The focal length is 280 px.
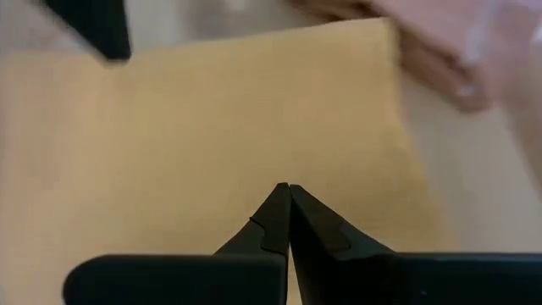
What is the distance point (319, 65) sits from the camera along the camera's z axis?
0.635ft

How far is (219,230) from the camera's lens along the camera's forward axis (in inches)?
6.77

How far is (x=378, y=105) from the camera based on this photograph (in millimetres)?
190

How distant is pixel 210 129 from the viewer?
7.54 inches

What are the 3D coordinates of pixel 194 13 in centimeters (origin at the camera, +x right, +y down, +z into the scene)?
(-6.1, -11.4, 22.1)

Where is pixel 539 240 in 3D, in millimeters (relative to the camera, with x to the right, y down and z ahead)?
(167, 54, 169)

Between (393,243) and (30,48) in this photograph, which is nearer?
(393,243)

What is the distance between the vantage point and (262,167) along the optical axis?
183 mm

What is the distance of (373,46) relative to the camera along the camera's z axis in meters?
0.190

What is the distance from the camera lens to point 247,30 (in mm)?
215

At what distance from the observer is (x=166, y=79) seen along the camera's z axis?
203 mm

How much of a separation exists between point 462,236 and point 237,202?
143 mm

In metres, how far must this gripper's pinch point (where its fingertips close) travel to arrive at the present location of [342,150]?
0.086

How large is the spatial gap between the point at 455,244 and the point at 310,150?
107 millimetres

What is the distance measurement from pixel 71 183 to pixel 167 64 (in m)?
0.106

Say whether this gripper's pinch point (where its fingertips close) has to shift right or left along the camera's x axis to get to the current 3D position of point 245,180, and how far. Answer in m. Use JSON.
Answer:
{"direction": "left", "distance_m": 0.027}

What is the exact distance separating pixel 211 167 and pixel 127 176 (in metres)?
0.058

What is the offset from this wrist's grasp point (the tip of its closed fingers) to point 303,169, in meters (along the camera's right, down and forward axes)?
(0.012, -0.008, 0.072)

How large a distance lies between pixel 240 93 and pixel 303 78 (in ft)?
0.150

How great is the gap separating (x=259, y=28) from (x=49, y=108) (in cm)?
16.8

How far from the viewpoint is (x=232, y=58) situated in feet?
0.660

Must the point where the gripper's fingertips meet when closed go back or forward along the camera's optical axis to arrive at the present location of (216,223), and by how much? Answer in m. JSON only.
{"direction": "forward", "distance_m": 0.064}

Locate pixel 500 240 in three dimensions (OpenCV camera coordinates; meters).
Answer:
(0.144, 0.054, 0.169)
